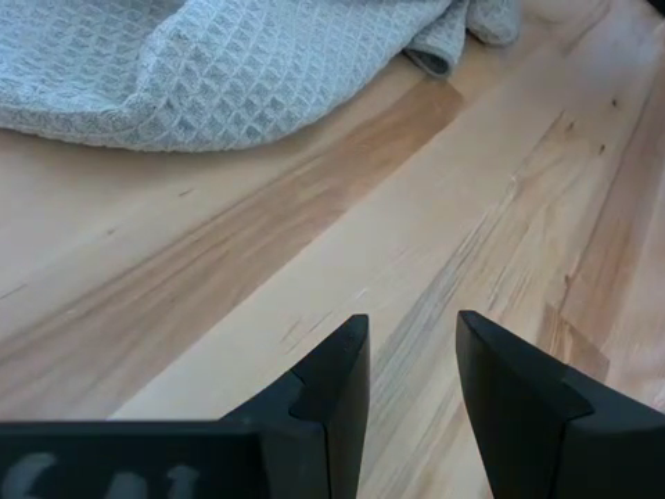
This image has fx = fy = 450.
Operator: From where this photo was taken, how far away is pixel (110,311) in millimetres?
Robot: Approx. 129 mm.
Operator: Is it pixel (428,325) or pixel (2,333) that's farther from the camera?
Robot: Pixel (428,325).
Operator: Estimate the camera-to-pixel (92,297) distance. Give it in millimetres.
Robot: Approx. 129 mm.
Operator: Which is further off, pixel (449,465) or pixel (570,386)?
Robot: Pixel (449,465).
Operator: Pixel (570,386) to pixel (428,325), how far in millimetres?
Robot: Approx. 102 mm.
